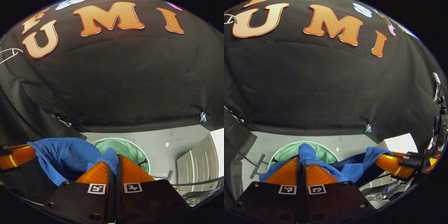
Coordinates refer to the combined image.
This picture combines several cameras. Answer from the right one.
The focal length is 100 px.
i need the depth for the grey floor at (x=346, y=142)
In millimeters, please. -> The depth is 1062mm.
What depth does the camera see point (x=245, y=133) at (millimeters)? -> Roughly 570mm from the viewpoint.
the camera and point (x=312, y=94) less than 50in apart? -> yes
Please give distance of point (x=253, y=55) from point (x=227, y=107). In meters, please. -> I'd say 0.488m.
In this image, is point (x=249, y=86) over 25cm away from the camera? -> yes
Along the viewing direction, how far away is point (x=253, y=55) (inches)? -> The depth is 12.4in.
